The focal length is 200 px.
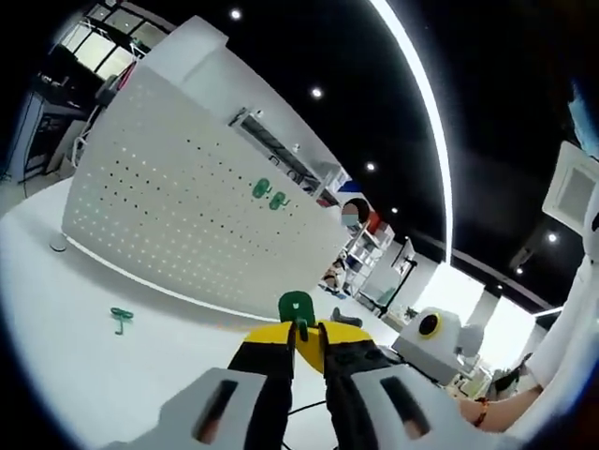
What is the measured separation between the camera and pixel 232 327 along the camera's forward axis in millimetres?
417

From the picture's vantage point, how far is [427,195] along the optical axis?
3.281m

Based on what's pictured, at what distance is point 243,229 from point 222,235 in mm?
49

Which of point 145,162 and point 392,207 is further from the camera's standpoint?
point 392,207

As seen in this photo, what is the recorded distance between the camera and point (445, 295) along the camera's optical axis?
430.7 cm

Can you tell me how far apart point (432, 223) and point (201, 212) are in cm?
488.1

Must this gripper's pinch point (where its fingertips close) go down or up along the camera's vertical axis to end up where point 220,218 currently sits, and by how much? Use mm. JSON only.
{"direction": "up", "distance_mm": 72}

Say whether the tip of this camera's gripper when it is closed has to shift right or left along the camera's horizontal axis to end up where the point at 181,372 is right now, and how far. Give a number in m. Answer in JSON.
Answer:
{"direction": "left", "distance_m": 0.190}

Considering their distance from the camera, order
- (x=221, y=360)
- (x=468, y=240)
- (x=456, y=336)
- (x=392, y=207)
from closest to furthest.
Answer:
(x=456, y=336) → (x=221, y=360) → (x=468, y=240) → (x=392, y=207)

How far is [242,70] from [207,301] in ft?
9.820

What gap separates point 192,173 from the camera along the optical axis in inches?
12.20

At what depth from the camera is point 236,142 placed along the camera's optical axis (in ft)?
1.097

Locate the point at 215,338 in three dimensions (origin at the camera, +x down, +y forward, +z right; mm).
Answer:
(230, 340, -187)

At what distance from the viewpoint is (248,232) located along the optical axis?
0.423m

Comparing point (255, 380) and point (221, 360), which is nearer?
point (255, 380)

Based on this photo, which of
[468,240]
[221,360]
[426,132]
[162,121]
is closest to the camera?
[162,121]

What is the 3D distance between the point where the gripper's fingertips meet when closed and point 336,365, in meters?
0.066

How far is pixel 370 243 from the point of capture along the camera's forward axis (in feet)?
15.442

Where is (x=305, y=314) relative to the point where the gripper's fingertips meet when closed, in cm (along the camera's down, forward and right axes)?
(0.9, 0.5, 0.3)

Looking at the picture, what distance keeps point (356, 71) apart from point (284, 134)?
1.474 meters

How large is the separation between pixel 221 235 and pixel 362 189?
456.8cm

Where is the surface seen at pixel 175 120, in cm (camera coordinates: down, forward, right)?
(-19.0, 25.2, -22.5)

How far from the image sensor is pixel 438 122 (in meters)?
1.306

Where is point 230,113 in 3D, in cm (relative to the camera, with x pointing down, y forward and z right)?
(-158.2, 224.7, -101.1)

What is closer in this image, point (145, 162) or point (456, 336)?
point (456, 336)

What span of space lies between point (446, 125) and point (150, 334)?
2.875 meters

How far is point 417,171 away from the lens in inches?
113.33
